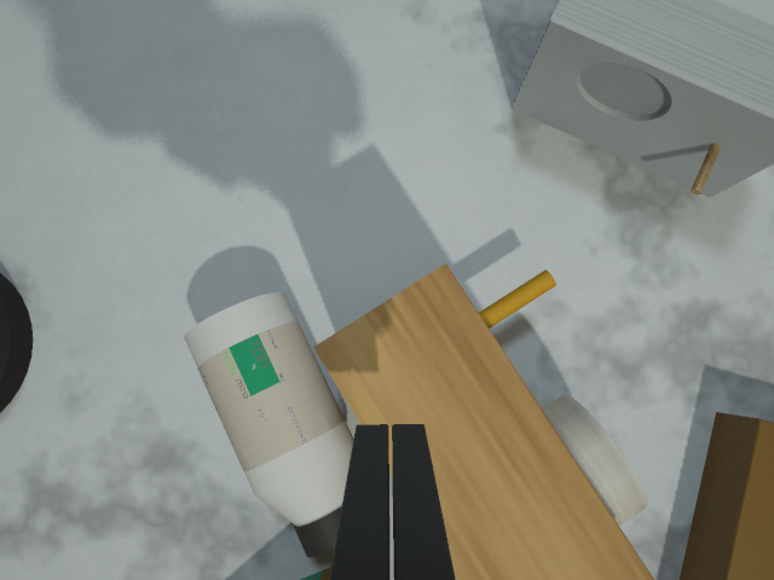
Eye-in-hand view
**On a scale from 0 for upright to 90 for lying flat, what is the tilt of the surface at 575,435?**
53 degrees

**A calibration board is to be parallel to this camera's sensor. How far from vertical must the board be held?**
83 degrees

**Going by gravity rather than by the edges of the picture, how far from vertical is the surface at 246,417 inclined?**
68 degrees

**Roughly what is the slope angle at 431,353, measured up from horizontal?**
0 degrees

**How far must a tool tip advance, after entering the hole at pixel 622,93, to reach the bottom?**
0.003 meters

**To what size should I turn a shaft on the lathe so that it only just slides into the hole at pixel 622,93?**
0.039 meters

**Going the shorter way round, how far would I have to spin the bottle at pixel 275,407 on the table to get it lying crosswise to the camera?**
64 degrees

